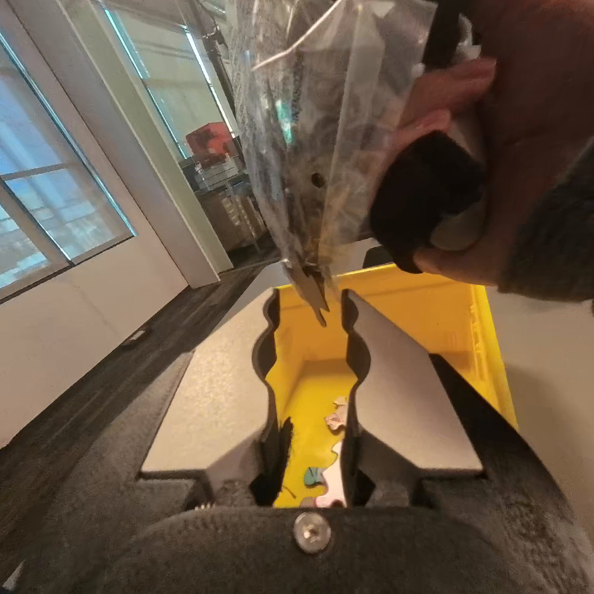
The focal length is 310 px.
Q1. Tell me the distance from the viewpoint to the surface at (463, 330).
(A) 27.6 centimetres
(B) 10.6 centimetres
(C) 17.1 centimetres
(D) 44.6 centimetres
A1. A

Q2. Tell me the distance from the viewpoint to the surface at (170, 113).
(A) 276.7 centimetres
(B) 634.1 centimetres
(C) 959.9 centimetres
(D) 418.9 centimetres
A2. D

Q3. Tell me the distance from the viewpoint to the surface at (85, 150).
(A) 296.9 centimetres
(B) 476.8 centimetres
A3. A

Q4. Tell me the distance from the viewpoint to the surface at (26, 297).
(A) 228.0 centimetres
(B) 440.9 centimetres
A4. A

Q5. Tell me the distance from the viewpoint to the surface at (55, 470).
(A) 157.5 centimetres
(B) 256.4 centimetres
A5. A

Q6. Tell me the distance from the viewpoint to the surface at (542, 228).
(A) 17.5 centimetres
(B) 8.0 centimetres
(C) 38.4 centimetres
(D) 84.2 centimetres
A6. B

